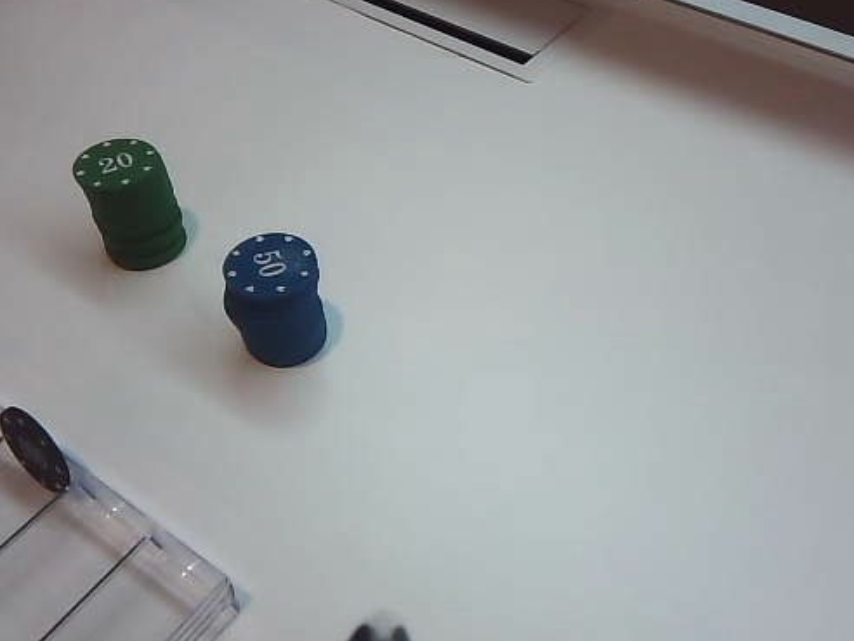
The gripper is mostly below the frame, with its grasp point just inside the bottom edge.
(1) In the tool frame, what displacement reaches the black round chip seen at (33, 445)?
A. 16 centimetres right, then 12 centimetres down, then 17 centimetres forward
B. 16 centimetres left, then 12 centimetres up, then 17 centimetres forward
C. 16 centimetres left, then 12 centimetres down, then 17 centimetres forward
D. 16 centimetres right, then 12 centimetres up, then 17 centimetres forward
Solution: C. 16 centimetres left, then 12 centimetres down, then 17 centimetres forward
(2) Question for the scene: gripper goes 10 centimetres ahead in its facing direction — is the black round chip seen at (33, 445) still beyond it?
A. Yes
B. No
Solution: A. Yes
